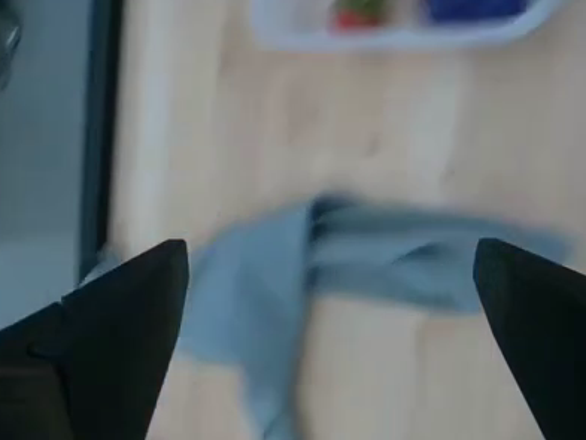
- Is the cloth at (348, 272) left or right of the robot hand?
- Right
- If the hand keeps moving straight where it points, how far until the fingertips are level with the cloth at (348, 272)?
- Approximately 17.9 centimetres
